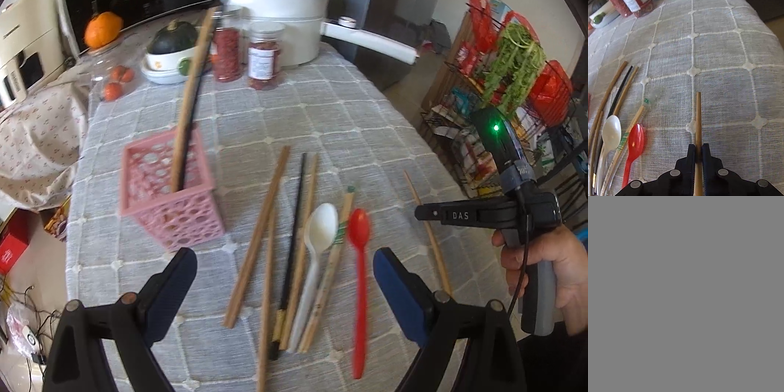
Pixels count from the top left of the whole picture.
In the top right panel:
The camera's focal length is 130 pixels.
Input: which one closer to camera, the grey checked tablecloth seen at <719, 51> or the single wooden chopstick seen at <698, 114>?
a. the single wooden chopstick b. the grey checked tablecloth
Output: a
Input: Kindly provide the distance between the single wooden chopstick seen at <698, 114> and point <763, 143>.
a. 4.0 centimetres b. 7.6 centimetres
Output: b
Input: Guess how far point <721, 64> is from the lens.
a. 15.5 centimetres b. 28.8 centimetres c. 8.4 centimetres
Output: a
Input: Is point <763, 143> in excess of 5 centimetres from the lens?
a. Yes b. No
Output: a
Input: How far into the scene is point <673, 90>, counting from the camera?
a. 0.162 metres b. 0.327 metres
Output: a
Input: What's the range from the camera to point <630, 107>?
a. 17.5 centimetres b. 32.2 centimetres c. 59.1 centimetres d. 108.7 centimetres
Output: a
